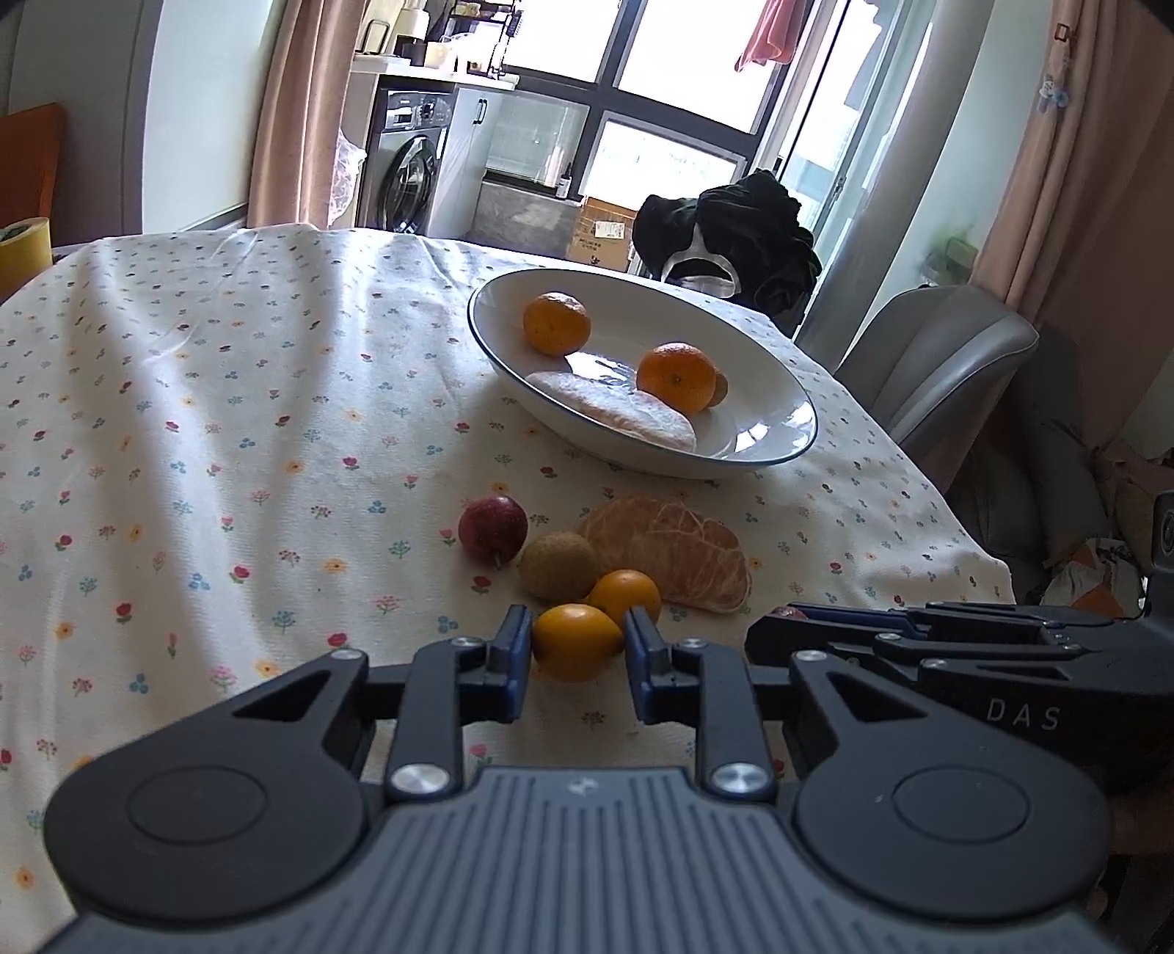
**What's the minimum gripper opening that fits around the smooth yellow-orange citrus fruit located at (556,326)?**
Around 38 mm, I'd say.

**Judging from the image, how far is the smooth yellow-orange citrus fruit located at (556,326) from the white bowl located at (764,425)?**
About 136 mm, straight-line.

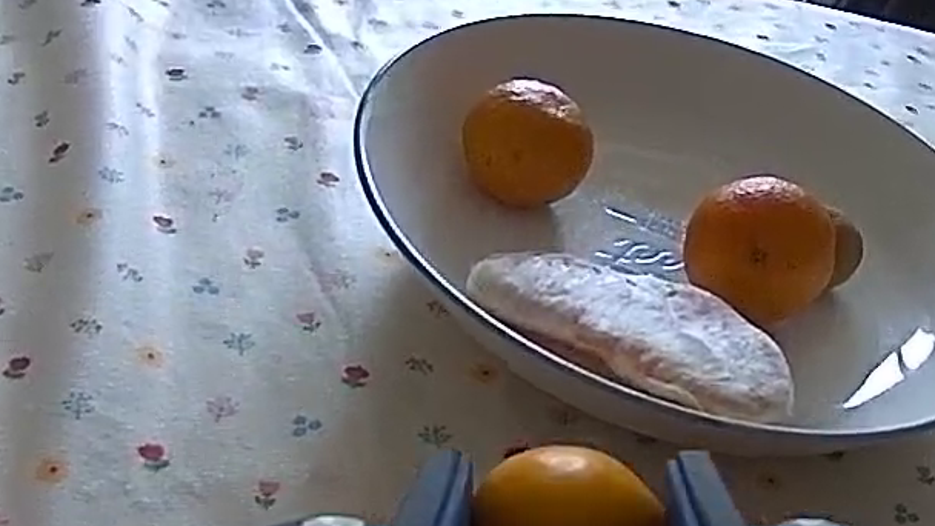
**Judging from the image, how far is the white bowl located at (925,336) from the smooth yellow-orange citrus fruit located at (523,134)?**
About 137 mm, straight-line.

